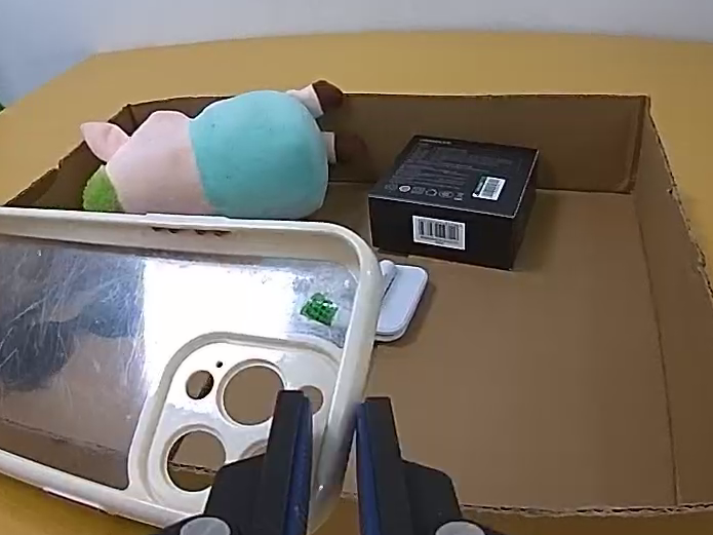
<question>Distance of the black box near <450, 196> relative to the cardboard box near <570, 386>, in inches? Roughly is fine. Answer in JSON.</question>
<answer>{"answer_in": 6}</answer>
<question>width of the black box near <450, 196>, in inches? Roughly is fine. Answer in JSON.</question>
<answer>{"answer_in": 4}</answer>
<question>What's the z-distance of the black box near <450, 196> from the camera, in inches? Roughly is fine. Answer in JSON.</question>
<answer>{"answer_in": 16}</answer>
